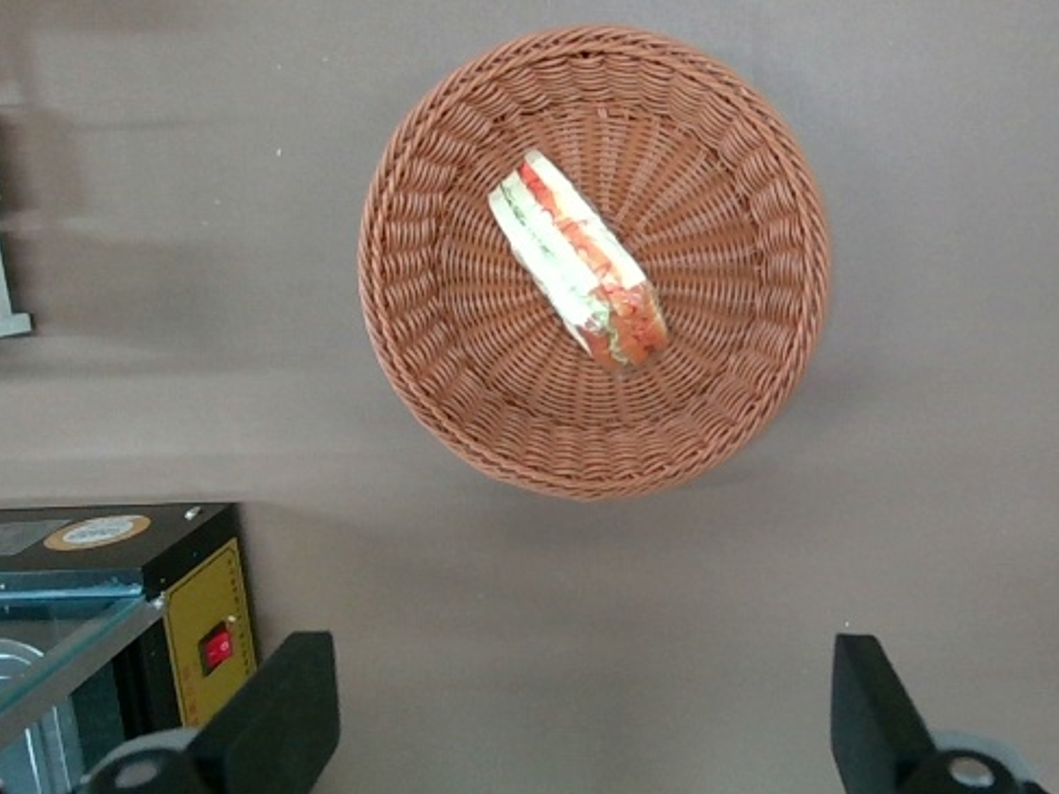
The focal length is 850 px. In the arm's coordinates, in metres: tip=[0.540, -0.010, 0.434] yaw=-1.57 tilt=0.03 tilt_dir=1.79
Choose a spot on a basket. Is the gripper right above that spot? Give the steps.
Basket: at (442, 388)
Going straight down, the gripper lands at: (647, 360)
Error right in the picture: about -0.136 m
Error up in the picture: about -0.021 m
Picture right, in the arm's axes = (cos(yaw), sin(yaw)) = (cos(-1.57), sin(-1.57)) = (0.001, -1.000)
Picture up, in the arm's axes = (-sin(yaw), cos(yaw)) = (1.000, 0.001)
Move = error right * picture right + error up * picture up = -0.136 * (0.001, -1.000) + (-0.021) * (1.000, 0.001) = (-0.021, 0.136) m
Target = tip + move = (0.540, -0.010) + (-0.021, 0.136) = (0.519, 0.126) m
Distance to move = sqrt((-0.021)^2 + 0.136^2) = 0.138 m
Lined up (within 0.02 m)? 0.138 >= 0.02, so no
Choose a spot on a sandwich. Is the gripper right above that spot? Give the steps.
Sandwich: at (577, 257)
Going straight down, the gripper lands at: (647, 360)
Error right in the picture: about -0.037 m
Error up in the picture: about 0.065 m
Picture right, in the arm's axes = (cos(yaw), sin(yaw)) = (cos(-1.57), sin(-1.57)) = (0.001, -1.000)
Picture up, in the arm's axes = (-sin(yaw), cos(yaw)) = (1.000, 0.001)
Move = error right * picture right + error up * picture up = -0.037 * (0.001, -1.000) + 0.065 * (1.000, 0.001) = (0.065, 0.037) m
Target = tip + move = (0.540, -0.010) + (0.065, 0.037) = (0.605, 0.027) m
Distance to move = sqrt(0.065^2 + 0.037^2) = 0.075 m
Lined up (within 0.02 m)? 0.075 >= 0.02, so no
